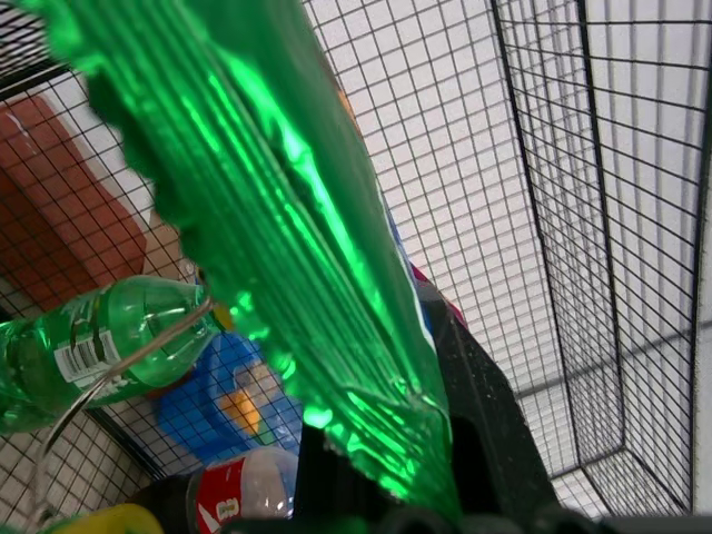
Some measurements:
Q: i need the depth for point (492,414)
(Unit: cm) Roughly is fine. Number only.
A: 7
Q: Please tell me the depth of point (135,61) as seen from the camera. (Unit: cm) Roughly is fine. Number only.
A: 5
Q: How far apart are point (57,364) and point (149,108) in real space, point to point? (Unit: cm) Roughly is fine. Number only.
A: 19
